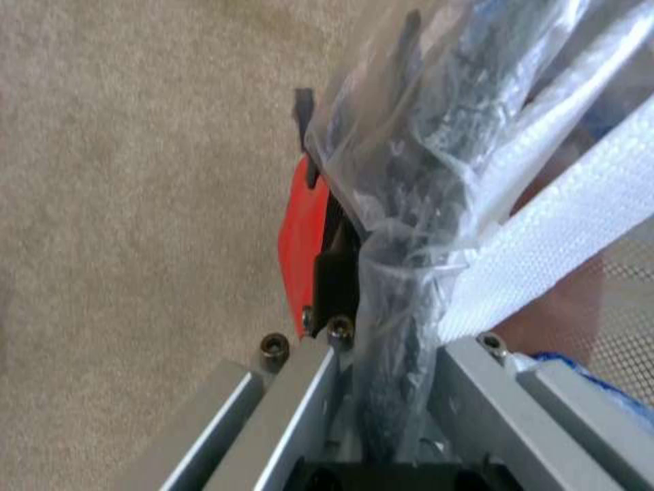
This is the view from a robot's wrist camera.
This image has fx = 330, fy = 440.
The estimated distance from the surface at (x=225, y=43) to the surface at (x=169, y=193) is 17 cm.
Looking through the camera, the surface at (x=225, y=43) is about 46 cm away.
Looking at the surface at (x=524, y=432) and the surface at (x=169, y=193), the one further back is the surface at (x=169, y=193).
